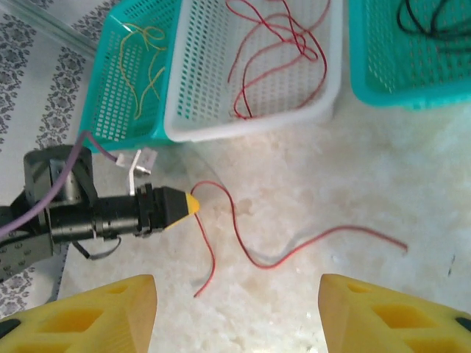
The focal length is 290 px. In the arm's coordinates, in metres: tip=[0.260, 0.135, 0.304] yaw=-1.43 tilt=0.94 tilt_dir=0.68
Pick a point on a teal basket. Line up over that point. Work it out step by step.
Teal basket: pixel (399, 69)
Where the gripper would land: (387, 277)
Error right in the picture ≈ 0.054 m
Error up in the picture ≈ 0.245 m
Picture right, in the arm's axes = (cos(yaw), sin(yaw)) = (cos(-1.43), sin(-1.43)) = (0.140, -0.990)
Picture up, in the arm's axes = (-sin(yaw), cos(yaw)) = (0.990, 0.140)
Move = error right × picture right + error up × picture up = 0.054 × (0.140, -0.990) + 0.245 × (0.990, 0.140) = (0.250, -0.019) m
New position = tip + move = (0.260, 0.135) + (0.250, -0.019) = (0.510, 0.116) m
Length of the move = √(0.250² + (-0.019)²) = 0.251 m
Lined up to begin with (within 0.02 m)? 0.251 ≥ 0.02, so no
